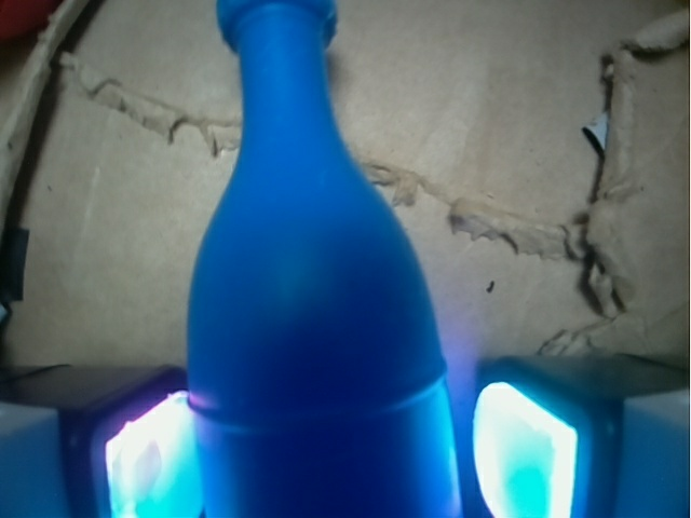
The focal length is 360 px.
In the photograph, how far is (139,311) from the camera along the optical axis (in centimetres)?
6.3

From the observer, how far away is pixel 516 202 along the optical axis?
0.202 ft

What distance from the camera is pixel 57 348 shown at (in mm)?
63

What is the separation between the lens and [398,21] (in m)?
0.062

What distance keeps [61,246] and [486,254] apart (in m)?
0.078

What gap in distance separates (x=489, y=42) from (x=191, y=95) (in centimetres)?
5.5

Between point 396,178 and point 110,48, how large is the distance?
2.33 inches

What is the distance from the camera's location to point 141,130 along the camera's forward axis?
2.48 inches

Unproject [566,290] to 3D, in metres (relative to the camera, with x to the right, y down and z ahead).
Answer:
(0.042, 0.005, 0.061)

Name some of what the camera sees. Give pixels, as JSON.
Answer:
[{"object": "bottle", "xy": [313, 325]}]

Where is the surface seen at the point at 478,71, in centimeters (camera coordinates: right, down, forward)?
(2.7, -3.4, 6.2)

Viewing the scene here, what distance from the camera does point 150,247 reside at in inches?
2.49

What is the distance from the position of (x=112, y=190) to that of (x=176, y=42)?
0.030 meters

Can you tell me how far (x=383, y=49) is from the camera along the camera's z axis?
62mm

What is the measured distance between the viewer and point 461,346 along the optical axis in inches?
2.48
